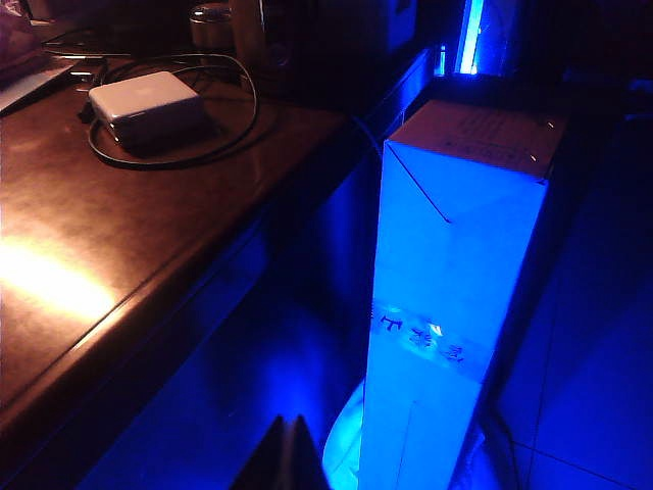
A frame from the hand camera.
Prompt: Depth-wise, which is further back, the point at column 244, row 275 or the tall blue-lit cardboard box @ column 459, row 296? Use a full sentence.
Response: Given the point at column 244, row 275 and the tall blue-lit cardboard box @ column 459, row 296, the farther one from the lens is the tall blue-lit cardboard box @ column 459, row 296.

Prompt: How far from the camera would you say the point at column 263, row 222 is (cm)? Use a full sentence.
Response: The point at column 263, row 222 sits 33.7 cm from the camera.

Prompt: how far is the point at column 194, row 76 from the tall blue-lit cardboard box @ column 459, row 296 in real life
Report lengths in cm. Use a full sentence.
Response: The estimated distance from the point at column 194, row 76 to the tall blue-lit cardboard box @ column 459, row 296 is 38.9 cm.

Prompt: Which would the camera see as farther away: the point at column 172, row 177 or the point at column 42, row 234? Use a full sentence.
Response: When the point at column 172, row 177 and the point at column 42, row 234 are compared by camera distance, the farther is the point at column 172, row 177.

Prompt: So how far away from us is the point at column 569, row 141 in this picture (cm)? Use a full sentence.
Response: Measured from the camera, the point at column 569, row 141 is 35.6 cm away.

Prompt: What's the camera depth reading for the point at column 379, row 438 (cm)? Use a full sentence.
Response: The camera sees the point at column 379, row 438 at a depth of 56.7 cm.

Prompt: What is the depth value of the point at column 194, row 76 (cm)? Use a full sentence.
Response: Judging by eye, the point at column 194, row 76 is 53.9 cm from the camera.

